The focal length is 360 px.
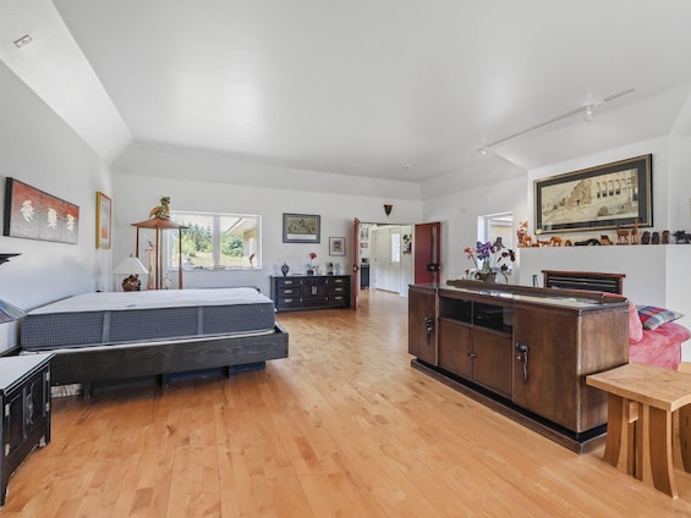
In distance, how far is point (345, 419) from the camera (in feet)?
8.30

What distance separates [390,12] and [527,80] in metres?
1.69

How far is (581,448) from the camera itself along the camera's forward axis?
79.7 inches

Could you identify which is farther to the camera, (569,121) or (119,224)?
(119,224)

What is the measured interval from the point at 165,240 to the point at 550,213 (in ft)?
21.9

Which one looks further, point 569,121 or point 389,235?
point 389,235

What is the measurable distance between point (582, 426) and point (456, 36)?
2.83 metres

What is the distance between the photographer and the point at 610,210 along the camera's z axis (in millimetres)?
4601

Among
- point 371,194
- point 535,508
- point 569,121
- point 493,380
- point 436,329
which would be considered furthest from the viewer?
point 371,194

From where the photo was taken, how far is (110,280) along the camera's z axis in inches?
229

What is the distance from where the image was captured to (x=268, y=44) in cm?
284

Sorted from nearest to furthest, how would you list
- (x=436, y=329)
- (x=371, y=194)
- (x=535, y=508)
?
(x=535, y=508), (x=436, y=329), (x=371, y=194)

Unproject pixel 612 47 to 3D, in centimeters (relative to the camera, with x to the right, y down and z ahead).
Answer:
(215, -171, 274)

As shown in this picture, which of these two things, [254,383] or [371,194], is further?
[371,194]

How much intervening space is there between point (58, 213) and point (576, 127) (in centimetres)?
593

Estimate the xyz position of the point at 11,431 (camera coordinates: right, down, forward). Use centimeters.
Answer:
(-162, 84, 182)

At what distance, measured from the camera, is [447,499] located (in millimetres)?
1701

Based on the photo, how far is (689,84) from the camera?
333 cm

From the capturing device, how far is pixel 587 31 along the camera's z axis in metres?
2.54

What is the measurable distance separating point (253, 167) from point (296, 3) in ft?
14.9

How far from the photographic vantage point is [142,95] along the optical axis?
3902 mm

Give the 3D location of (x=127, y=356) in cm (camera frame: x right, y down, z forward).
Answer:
(-173, 78, 293)

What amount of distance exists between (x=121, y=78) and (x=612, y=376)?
15.4 ft
